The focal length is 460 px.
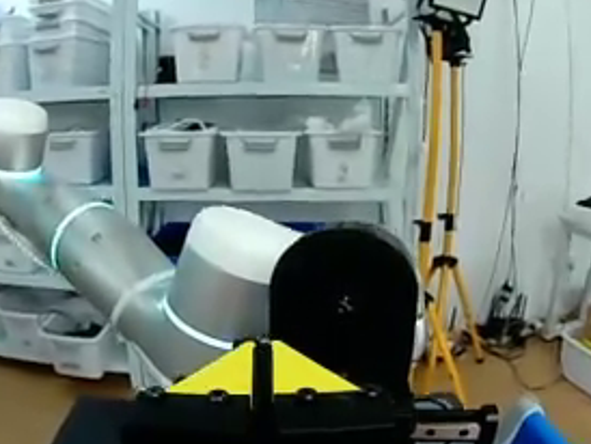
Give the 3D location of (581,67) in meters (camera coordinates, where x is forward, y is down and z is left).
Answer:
(2.334, -0.917, -1.821)

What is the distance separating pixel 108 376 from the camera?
199.3 cm

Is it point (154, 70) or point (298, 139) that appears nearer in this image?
point (298, 139)

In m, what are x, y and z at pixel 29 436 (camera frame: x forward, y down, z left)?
(1.485, 0.913, 1.066)

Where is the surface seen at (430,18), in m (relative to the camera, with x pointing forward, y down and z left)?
(1.484, -0.728, -0.501)

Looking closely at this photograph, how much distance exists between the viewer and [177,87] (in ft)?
5.482

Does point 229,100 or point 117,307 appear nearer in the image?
point 117,307

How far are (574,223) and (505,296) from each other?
2.022 feet

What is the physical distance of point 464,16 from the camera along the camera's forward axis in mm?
1512

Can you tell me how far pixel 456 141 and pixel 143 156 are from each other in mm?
1379

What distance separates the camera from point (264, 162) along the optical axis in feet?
5.584

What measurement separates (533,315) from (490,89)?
1.494 metres

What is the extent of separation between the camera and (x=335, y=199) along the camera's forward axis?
5.916ft

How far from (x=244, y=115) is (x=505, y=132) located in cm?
146.8

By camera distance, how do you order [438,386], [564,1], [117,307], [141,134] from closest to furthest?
[117,307], [141,134], [438,386], [564,1]

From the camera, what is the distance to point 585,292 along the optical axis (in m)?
2.250

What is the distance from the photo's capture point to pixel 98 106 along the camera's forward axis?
2.091 meters

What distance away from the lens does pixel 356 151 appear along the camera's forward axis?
1729 millimetres

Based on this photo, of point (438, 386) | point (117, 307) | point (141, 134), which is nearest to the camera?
point (117, 307)

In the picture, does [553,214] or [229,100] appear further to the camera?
[553,214]

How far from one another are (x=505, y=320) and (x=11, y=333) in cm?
272.9

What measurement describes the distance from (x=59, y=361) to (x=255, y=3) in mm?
1983

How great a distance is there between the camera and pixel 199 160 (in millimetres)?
1705
